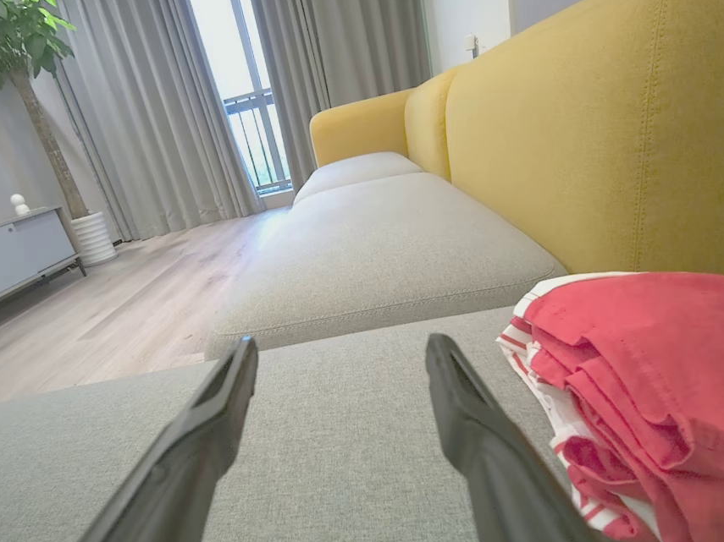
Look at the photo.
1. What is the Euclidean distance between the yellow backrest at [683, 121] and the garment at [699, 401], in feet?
1.3
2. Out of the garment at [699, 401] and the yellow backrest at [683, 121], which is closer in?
garment
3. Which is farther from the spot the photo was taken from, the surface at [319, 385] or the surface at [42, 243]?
surface at [42, 243]
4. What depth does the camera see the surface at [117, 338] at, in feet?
5.2
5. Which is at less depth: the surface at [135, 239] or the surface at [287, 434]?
surface at [287, 434]
